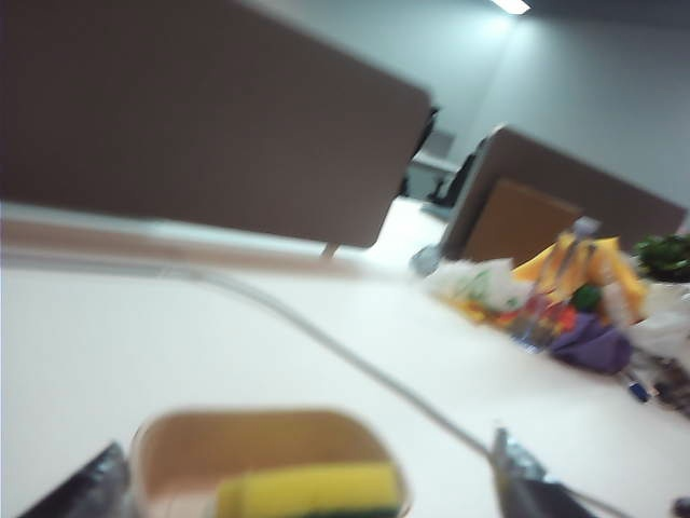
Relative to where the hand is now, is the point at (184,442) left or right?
Left.
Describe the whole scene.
A blurry, low view looks across a white tabletop with a grey cable running over it and a yellow object close to the camera. Dark brown panels stand behind the table, and a heap of colourful items, including yellow, purple and green ones, sits on the right. Pale walls and a bright ceiling light are visible in the background.
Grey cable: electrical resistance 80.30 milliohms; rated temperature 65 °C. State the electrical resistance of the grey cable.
80.30 milliohms
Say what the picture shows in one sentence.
A blurry close-up from a gripper camera shows a white table with a yellow object in front, a cable across the surface and a pile of colourful items to the right.
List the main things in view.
White table, brown divider panels, a cable, a yellow object, a pile of colourful items, gripper tips
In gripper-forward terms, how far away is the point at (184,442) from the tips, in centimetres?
16.2 centimetres.
